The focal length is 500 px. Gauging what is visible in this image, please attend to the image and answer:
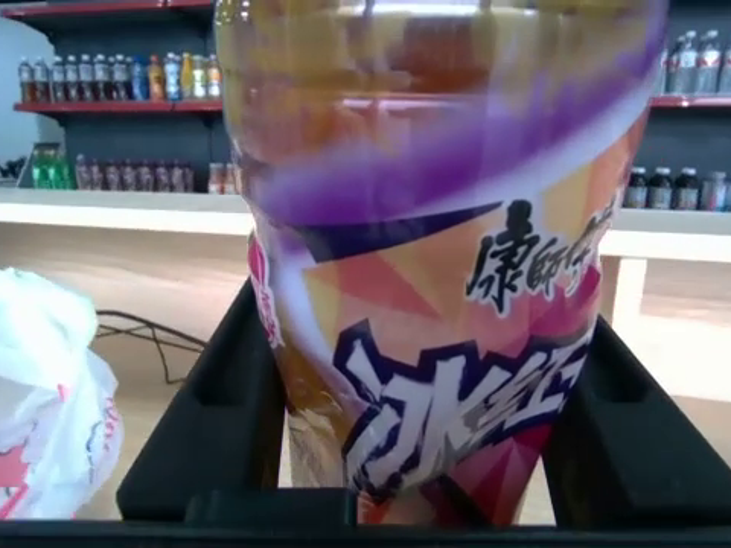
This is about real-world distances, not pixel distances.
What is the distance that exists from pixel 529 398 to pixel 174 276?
0.575 m

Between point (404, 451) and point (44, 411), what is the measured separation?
0.418m

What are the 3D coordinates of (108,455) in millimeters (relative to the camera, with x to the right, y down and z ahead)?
(-163, 116, 321)

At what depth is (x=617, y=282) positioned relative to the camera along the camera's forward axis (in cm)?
44.7

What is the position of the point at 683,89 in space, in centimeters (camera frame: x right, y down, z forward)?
(101.9, -59.4, 160.3)

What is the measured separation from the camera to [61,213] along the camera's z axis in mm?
515

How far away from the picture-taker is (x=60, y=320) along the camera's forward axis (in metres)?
0.354

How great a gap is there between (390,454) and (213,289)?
53.7 centimetres

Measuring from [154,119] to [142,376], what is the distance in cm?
171.2

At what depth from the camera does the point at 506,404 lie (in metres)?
0.077

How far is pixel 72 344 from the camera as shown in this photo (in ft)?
1.128

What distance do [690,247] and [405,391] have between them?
0.386 metres

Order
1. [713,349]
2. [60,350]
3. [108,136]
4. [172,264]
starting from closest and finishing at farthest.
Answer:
[60,350] → [713,349] → [172,264] → [108,136]

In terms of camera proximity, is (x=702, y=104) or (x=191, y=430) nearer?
(x=191, y=430)

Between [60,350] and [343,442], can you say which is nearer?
[343,442]

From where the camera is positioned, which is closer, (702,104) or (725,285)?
(725,285)

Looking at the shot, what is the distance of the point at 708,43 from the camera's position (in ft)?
5.148

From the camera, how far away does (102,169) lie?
1856 millimetres

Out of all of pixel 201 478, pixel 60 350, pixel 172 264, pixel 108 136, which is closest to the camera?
pixel 201 478

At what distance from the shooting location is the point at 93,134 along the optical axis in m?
2.021

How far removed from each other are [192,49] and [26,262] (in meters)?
1.489

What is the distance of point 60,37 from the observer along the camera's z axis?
1.974 m

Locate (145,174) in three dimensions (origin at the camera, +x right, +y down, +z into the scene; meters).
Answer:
(-0.823, -0.374, 1.888)
